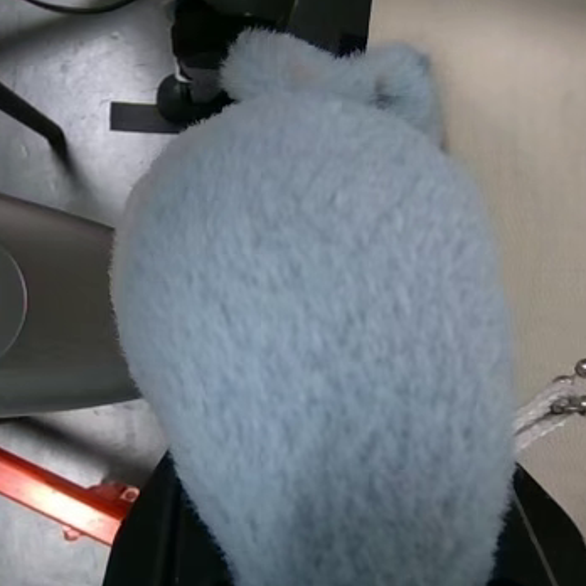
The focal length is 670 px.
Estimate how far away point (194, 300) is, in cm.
6.2
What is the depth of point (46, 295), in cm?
27.0
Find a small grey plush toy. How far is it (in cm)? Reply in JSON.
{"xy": [312, 314], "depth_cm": 6.0}
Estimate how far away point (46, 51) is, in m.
1.003
